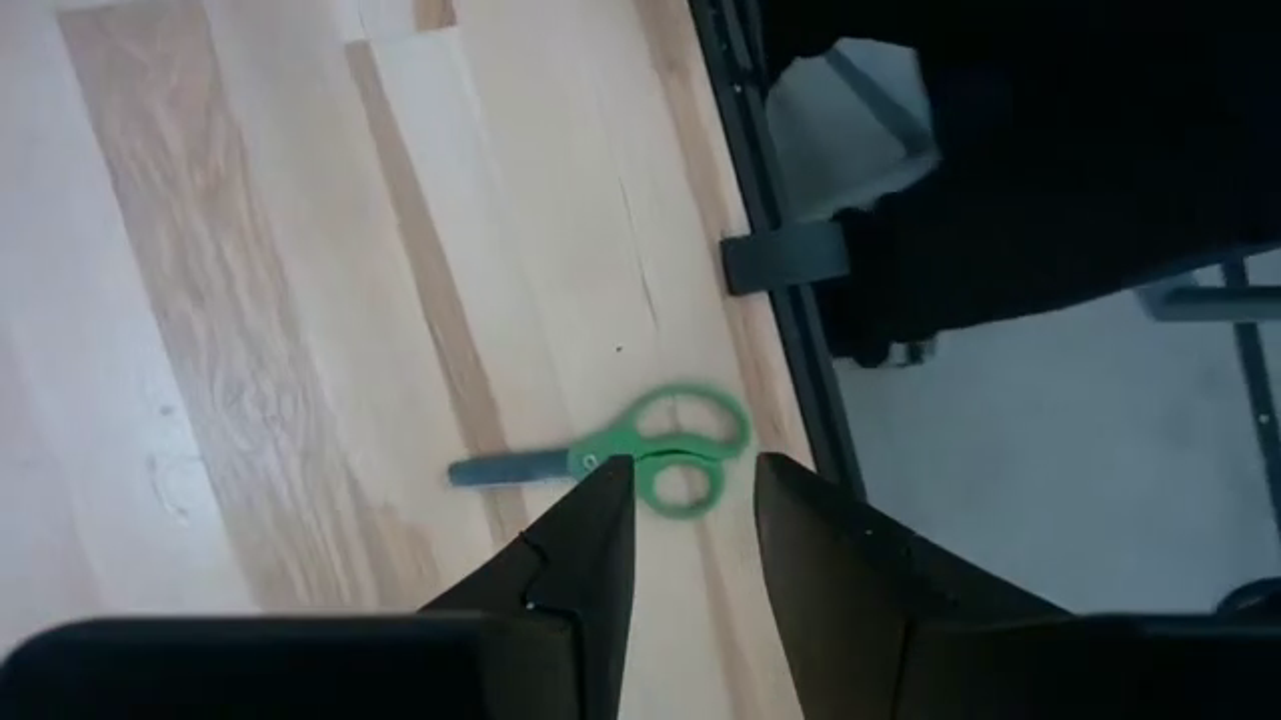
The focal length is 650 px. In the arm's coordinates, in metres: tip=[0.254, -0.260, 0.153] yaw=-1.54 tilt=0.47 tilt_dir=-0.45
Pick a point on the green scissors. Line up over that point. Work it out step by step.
Green scissors: at (677, 449)
Where the gripper would land: (581, 438)
Offset right in the image ≈ 0.041 m
Offset up in the image ≈ -0.005 m
Image right, in the arm's axes = (cos(yaw), sin(yaw)) = (cos(-1.54), sin(-1.54)) = (0.031, -1.000)
Image up, in the arm's axes = (-sin(yaw), cos(yaw)) = (1.000, 0.031)
Move = offset right * image right + offset up * image up = 0.041 * (0.031, -1.000) + (-0.005) * (1.000, 0.031) = (-0.004, -0.041) m
Goal = tip + move = (0.254, -0.260) + (-0.004, -0.041) = (0.250, -0.301) m
Distance to move = sqrt((-0.004)^2 + (-0.041)^2) = 0.041 m
Already lined up (within 0.02 m)? 0.041 >= 0.02, so no
